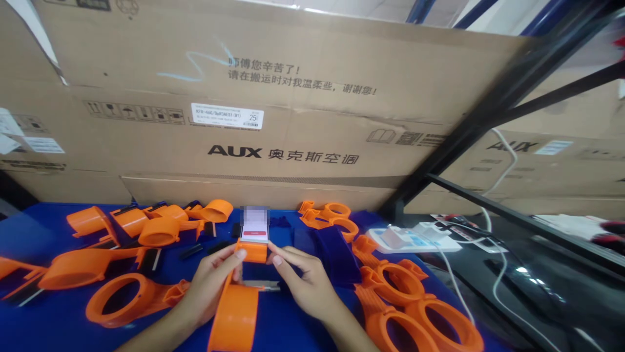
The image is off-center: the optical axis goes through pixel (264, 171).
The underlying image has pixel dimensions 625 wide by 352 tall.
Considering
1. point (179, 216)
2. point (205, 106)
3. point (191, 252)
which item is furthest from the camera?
point (179, 216)

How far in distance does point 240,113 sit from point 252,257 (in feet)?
1.19

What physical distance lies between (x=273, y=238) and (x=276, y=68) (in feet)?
1.65

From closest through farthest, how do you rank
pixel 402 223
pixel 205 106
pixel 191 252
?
pixel 205 106 < pixel 191 252 < pixel 402 223

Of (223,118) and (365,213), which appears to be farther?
(365,213)

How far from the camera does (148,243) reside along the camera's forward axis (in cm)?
35.4

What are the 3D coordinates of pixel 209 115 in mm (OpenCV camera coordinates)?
(-114, -155, 323)

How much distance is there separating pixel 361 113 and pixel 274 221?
427 mm

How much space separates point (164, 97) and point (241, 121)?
15.3 cm

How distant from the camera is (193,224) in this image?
417mm

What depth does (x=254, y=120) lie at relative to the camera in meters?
0.33

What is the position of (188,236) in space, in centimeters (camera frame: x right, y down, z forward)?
(-19.8, 21.7, 40.3)

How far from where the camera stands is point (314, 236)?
432mm

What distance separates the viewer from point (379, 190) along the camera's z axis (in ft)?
1.67

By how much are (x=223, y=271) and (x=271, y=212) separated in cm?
27.6

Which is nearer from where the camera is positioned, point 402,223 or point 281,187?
point 281,187

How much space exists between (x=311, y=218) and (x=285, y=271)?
0.26 metres

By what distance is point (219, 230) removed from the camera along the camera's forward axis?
1.406ft

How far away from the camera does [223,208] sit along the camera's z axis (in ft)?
1.43

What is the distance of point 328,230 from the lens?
0.40m

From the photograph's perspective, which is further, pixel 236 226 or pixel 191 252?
pixel 236 226

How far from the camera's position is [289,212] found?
20.07 inches

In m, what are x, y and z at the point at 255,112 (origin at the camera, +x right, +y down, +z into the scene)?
(-0.020, -0.163, 0.323)
